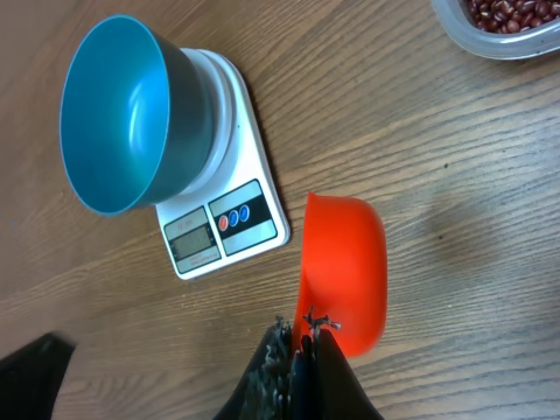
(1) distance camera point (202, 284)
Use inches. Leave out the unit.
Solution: 16
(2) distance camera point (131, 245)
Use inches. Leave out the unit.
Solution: 19
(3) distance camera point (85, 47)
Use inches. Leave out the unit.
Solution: 14
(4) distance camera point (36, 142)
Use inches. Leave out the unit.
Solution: 26
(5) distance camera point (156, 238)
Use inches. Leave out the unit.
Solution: 18
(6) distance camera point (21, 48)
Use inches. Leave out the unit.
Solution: 25
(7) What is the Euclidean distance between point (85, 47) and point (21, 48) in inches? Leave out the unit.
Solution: 16
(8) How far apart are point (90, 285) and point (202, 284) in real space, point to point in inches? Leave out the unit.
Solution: 9
